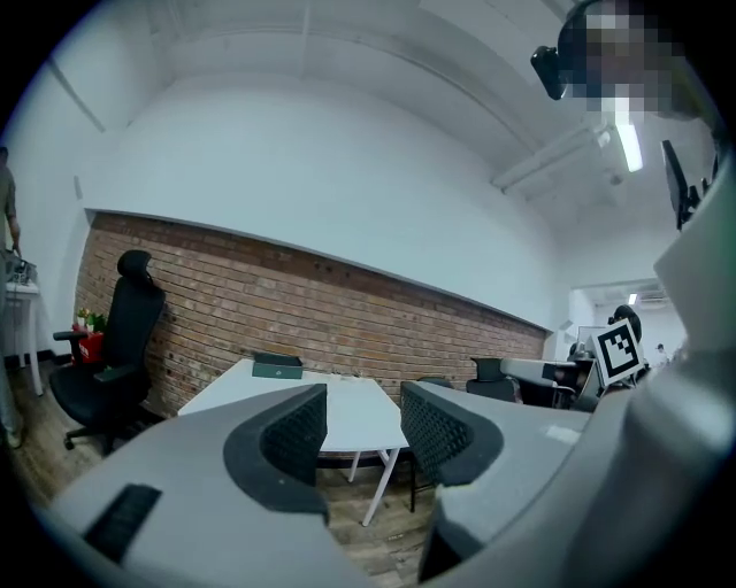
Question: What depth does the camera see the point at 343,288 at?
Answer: 1.126 m

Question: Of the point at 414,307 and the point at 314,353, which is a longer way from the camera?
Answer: the point at 414,307

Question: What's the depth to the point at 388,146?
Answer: 1.106 m

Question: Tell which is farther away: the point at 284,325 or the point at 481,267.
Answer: the point at 481,267

